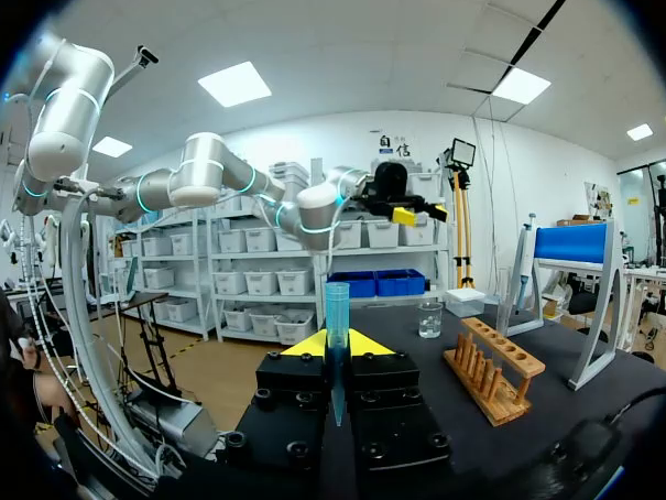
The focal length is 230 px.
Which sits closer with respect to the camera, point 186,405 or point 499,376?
point 499,376

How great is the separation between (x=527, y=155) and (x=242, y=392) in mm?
4213

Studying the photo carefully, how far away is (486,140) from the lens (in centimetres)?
229.7

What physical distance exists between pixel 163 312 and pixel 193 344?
0.79 meters

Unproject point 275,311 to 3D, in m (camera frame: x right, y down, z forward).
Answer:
(-0.603, 0.641, 2.337)

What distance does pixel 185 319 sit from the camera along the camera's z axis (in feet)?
7.85

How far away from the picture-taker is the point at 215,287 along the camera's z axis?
2.21 metres

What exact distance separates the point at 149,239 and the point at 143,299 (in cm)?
181.1

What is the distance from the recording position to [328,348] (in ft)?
0.34

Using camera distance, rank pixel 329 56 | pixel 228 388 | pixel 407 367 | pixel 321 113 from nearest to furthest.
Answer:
1. pixel 407 367
2. pixel 228 388
3. pixel 329 56
4. pixel 321 113

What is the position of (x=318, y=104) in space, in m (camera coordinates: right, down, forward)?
(-0.179, -1.710, 2.341)

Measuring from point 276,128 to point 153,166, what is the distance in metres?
2.42

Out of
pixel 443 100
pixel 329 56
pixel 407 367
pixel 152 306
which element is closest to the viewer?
pixel 407 367

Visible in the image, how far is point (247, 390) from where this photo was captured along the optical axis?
1.36 metres

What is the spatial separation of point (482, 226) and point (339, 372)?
2865mm

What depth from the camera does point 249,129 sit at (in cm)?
268.7

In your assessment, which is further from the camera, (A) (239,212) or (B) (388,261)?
(B) (388,261)

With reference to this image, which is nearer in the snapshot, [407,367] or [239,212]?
[407,367]

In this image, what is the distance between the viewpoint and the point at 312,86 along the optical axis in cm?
199.7

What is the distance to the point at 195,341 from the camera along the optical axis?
2115 millimetres

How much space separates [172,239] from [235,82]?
6.150 ft

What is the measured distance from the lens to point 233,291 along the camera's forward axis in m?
2.15

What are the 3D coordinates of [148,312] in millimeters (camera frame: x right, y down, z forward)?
(-2625, 885, 2426)
